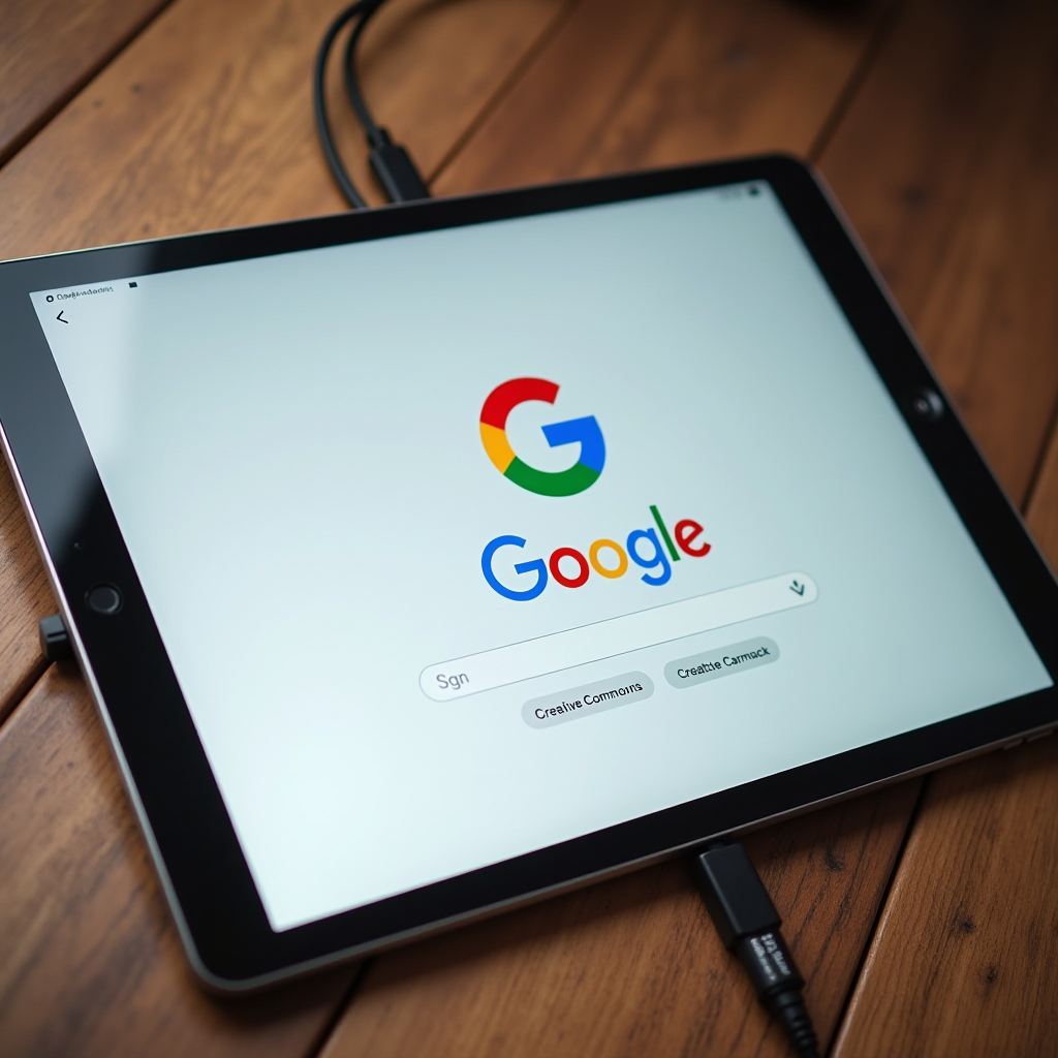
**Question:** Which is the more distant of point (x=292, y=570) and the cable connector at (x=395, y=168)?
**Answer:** cable connector at (x=395, y=168)

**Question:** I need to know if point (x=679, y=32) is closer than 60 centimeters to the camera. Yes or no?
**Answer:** yes

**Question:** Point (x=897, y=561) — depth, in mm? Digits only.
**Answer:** 344

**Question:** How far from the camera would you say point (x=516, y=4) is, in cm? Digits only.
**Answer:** 42.5

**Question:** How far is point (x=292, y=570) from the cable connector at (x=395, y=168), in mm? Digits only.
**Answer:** 127

